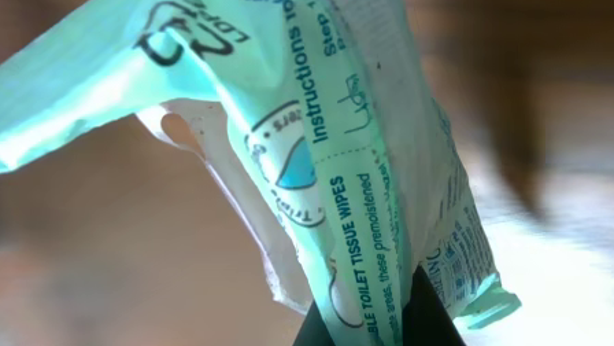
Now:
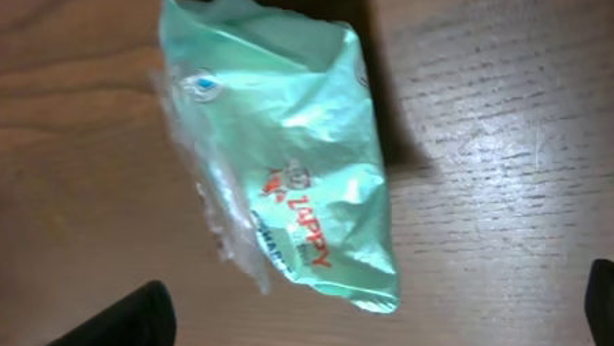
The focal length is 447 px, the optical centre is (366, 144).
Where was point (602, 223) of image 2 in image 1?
out of view
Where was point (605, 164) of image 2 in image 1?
out of view
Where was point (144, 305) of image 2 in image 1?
on the gripper
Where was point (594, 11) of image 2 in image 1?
out of view
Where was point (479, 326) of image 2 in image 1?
out of view
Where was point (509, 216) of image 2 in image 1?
out of view
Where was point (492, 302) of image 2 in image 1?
out of view
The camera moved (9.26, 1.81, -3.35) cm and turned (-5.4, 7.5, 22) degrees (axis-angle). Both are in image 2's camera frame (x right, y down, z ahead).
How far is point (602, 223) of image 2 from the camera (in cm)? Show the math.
Match in image 1: out of view, so can't triangulate
Estimated depth ≈ 15.6 cm
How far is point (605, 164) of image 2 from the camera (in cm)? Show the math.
Match in image 1: out of view, so can't triangulate
Estimated depth ≈ 14.4 cm
